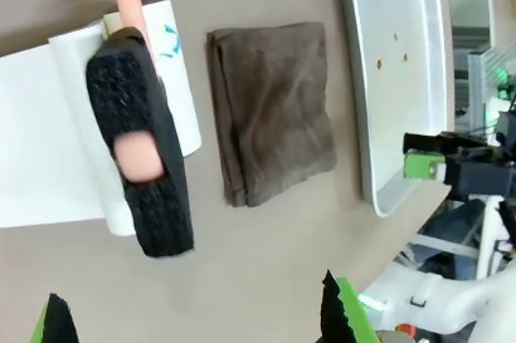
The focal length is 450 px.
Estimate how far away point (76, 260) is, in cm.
32.5
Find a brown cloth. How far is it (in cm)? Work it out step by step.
Position in the image: (266, 72)
Opposite edges: (265, 28), (278, 192)
Apparent size = √((278 - 265)² + (192 - 28)²) = 165 px
Physical size ≈ 16.0 cm
Distance = focal length · physical size / apparent size = 450 · 16.0 / 165 = 43.6 cm
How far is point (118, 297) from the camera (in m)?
0.357
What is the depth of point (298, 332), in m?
0.559
